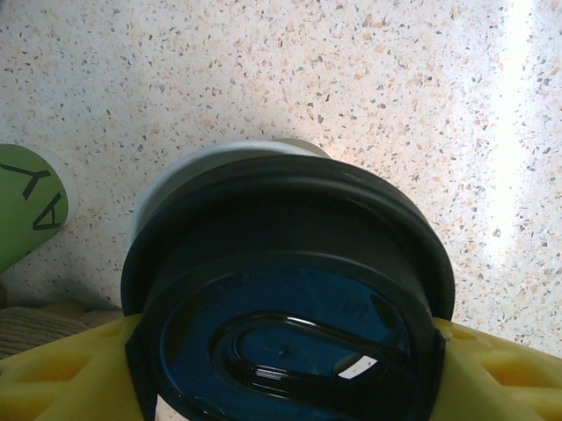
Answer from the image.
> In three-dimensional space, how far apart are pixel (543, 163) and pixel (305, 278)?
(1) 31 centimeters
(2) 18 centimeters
(2)
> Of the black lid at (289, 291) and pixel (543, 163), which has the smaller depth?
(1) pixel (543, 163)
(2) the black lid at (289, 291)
(2)
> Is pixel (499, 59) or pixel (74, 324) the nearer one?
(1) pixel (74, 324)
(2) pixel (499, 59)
(2)
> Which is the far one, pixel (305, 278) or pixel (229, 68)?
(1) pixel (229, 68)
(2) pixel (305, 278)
(1)
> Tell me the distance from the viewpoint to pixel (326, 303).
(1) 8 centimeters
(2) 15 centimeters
(1)
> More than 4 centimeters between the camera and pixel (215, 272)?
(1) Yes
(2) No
(1)
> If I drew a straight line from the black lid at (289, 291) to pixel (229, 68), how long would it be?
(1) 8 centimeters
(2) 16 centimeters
(2)
